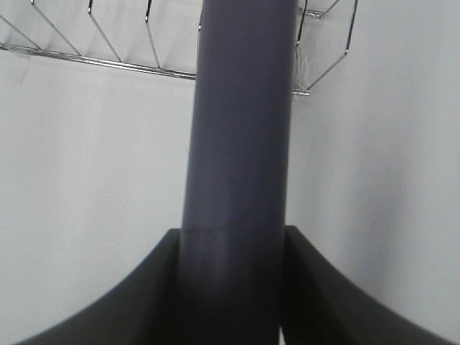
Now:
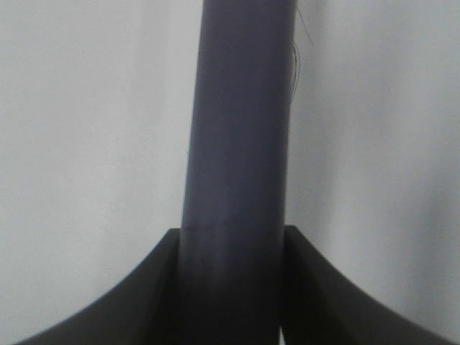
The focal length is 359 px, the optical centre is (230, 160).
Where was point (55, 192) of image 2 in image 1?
[60, 291]
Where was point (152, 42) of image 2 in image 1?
[139, 181]
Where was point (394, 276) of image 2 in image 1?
out of view
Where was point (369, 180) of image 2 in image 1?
hidden
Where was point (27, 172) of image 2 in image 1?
[40, 276]
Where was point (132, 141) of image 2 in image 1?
[120, 252]
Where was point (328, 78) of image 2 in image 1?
hidden
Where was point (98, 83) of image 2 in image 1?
[97, 210]
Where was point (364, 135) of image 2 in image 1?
hidden
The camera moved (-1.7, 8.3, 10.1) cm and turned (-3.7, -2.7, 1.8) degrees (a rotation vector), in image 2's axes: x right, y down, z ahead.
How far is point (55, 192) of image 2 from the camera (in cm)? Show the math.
Same point in image 1: (60, 291)
Lens distortion: small
With the camera's turn undone = (60, 291) rotated by (3.7, 2.7, -1.8) degrees = (87, 268)
Shift in y = 268 − 192 = 76 px
Pixels from centre = 268 − 160 = 108 px
Depth = (focal length × move down − pixels from centre × move ahead) ÷ shift = (359 × 8.3 − 108 × 10.1) ÷ 76 = (2979.7 − 1090.8) ÷ 76 = 1888.9 ÷ 76 = 24.9 cm
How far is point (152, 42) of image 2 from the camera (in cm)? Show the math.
Same point in image 1: (139, 181)
Lens distortion: small
With the camera's turn undone = (139, 181) rotated by (3.7, 2.7, -1.8) degrees = (157, 160)
Shift in y = 160 − 42 = 118 px
Pixels from centre = 160 − 160 = 0 px
Depth = (focal length × move down − pixels from centre × move ahead) ÷ shift = (359 × 8.3 − 0 × 10.1) ÷ 118 = (2979.7 − 0) ÷ 118 = 2979.7 ÷ 118 = 25.3 cm
